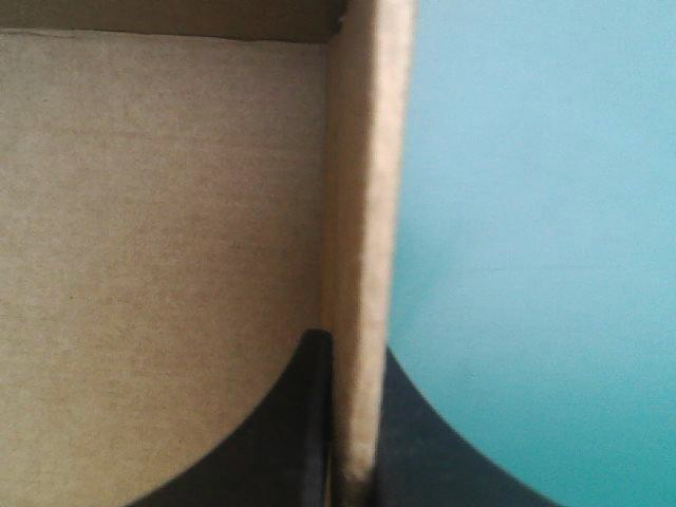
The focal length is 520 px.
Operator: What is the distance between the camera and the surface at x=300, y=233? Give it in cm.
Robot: Approx. 17.0 cm.
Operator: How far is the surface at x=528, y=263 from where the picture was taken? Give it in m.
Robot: Approx. 0.199 m.
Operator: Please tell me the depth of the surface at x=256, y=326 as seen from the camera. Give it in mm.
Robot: Approx. 176 mm.
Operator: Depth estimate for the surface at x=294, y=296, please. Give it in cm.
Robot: Approx. 17.4 cm.
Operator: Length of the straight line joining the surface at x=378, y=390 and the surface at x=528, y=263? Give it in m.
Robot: Approx. 0.143 m.
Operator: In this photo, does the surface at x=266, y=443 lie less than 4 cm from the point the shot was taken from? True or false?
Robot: False.
